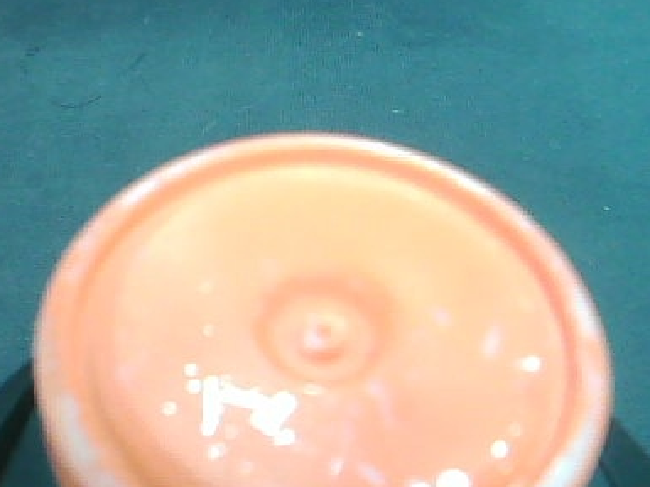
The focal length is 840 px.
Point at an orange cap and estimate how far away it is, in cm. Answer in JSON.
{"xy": [325, 381], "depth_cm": 8.0}
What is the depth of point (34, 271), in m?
0.55
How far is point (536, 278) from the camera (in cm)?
9.0
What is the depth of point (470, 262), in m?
0.09
